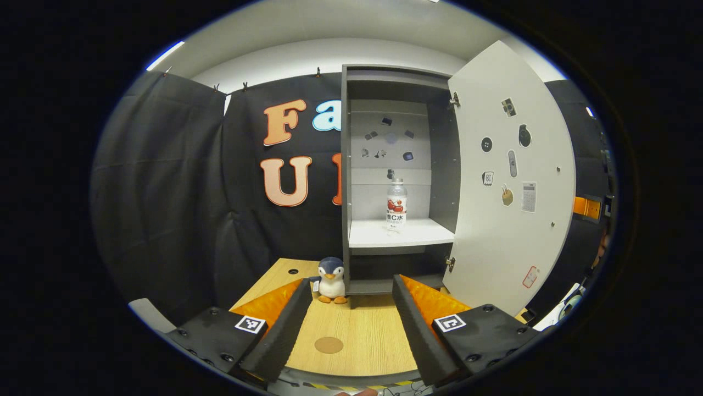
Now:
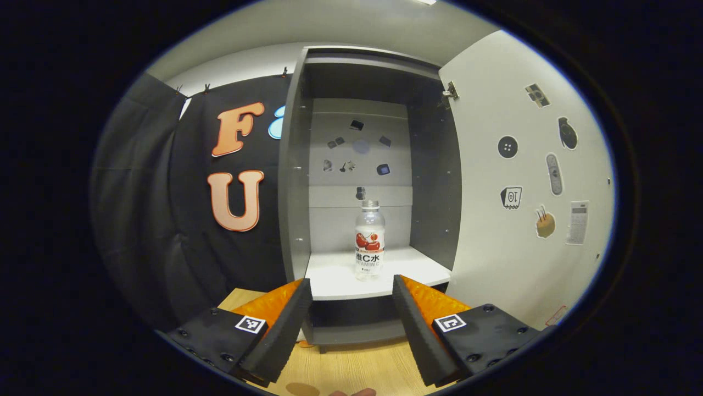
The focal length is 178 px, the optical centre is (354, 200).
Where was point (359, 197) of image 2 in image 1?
[389, 177]
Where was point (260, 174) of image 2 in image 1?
[309, 159]
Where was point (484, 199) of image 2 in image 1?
[472, 179]
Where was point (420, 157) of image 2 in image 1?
[437, 147]
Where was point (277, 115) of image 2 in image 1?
[318, 111]
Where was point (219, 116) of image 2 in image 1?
[265, 112]
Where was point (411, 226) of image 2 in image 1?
[429, 202]
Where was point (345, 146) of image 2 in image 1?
[378, 138]
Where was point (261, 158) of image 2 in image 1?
[307, 146]
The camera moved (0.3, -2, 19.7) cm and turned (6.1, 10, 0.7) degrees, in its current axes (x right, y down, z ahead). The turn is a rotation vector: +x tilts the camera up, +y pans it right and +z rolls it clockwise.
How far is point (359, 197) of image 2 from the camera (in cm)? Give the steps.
Same point in image 1: (389, 177)
Lens distortion: small
Corrected for the turn = (389, 177) rotated by (-6.1, -10, -0.7) degrees = (357, 196)
Shift in x = 357 - 359 = -2 px, too small to triangulate
Depth ≈ 60.5 cm
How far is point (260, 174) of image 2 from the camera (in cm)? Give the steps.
Same point in image 1: (309, 159)
Lens distortion: too large to triangulate
Depth ≈ 72.4 cm
